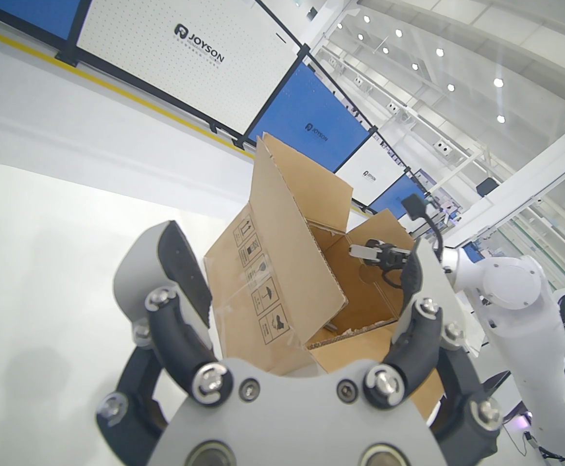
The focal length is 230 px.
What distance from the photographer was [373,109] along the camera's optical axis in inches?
246.41

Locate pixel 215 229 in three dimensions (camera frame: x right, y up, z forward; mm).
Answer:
(-149, 8, 534)

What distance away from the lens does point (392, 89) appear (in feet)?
20.620

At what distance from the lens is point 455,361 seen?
0.229 feet

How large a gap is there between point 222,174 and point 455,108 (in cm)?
655.0

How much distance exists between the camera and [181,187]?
155.8 cm

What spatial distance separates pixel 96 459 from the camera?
21.5 centimetres

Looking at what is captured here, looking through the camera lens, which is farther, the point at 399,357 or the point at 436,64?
the point at 436,64

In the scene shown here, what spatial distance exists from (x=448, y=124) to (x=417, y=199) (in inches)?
281.84

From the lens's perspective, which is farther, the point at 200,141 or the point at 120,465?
the point at 200,141

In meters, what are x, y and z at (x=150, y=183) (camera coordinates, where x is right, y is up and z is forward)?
(-0.784, 0.297, 1.404)

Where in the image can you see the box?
(282, 272)

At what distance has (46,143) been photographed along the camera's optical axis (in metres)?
1.125

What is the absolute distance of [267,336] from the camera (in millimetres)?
289

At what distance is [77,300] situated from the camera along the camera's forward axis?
291mm

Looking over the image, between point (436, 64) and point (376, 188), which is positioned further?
point (436, 64)

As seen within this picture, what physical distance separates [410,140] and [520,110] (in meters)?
2.368

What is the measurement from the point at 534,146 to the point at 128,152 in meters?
7.038
